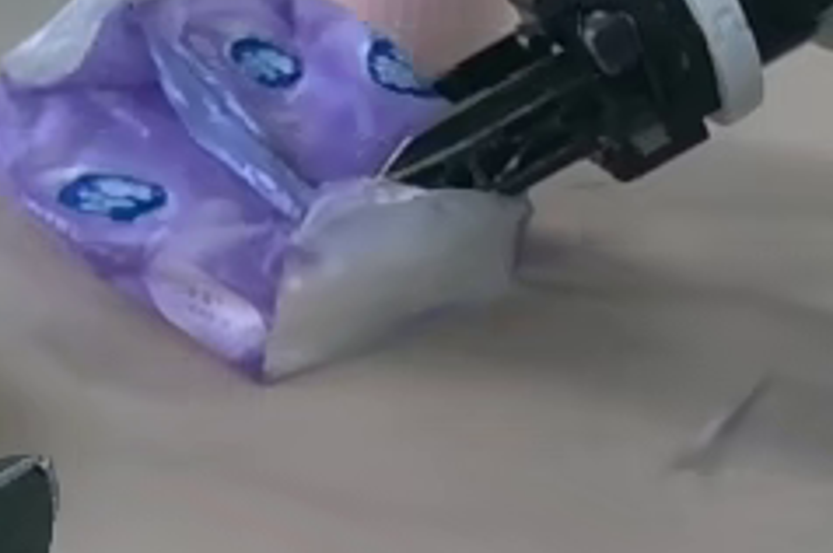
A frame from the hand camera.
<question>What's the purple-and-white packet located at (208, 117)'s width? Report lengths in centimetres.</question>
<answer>12.0</answer>
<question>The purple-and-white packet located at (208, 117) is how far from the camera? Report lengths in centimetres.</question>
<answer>34.6</answer>
